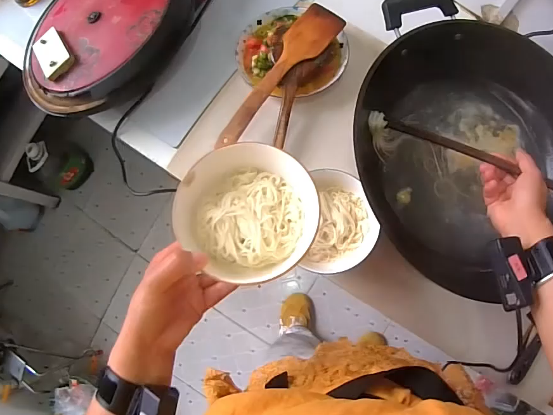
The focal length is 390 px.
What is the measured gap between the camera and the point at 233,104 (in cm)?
62.3

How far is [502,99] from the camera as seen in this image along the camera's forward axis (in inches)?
19.16

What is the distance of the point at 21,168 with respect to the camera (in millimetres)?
1069

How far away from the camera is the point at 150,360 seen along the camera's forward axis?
0.32 meters

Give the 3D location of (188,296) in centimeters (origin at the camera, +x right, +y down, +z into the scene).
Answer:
(-8.9, 8.5, 37.1)

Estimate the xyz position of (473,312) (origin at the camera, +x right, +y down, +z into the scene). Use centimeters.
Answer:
(30.8, 16.3, 54.1)

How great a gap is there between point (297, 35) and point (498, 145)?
341 mm

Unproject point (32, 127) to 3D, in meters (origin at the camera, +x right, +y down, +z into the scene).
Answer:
(-0.779, -0.274, 1.041)

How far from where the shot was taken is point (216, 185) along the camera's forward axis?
381 mm

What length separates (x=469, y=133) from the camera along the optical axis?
0.48 metres

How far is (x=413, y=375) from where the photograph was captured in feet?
1.14

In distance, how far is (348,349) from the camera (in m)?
0.44

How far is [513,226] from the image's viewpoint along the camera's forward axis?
35.6cm

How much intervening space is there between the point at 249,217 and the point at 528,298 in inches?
10.85
